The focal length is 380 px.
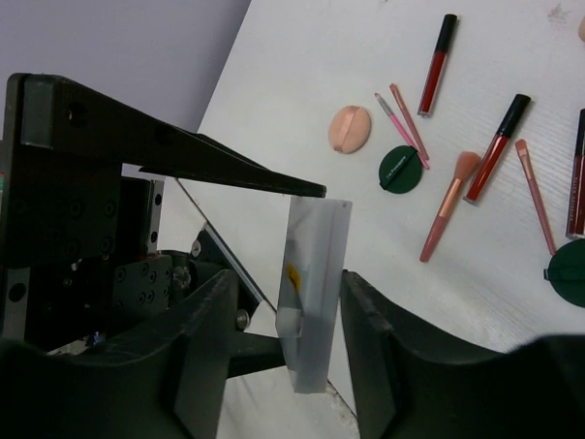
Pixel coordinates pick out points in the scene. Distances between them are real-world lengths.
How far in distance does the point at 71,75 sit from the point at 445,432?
712 millimetres

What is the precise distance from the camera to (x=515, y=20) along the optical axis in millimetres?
353

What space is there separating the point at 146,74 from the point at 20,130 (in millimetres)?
625

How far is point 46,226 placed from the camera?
12.5 cm

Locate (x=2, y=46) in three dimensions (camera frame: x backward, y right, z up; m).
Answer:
(-0.534, -0.414, 0.247)

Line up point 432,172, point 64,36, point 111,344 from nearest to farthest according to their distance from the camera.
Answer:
point 111,344
point 432,172
point 64,36

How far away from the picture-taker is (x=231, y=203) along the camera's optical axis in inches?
24.99

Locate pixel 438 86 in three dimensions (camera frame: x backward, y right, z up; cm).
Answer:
(-40.0, 15.2, 13.9)

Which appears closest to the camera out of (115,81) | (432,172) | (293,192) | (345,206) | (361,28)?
(345,206)

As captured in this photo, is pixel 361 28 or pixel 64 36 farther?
pixel 64 36

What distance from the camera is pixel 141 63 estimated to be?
65.2cm

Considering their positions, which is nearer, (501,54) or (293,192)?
(293,192)

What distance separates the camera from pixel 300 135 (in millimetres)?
535

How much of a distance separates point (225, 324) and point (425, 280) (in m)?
0.312

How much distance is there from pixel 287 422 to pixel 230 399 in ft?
0.411

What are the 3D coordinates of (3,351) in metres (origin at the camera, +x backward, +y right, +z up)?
(-0.034, -0.027, -0.012)

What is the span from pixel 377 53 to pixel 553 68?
0.627 feet

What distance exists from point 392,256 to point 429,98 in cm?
17.0

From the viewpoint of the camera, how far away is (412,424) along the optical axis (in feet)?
0.205

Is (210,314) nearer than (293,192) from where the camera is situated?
Yes

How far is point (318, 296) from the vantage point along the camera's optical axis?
14.6 centimetres

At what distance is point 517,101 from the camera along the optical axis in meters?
0.335

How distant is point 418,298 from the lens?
39.3 centimetres
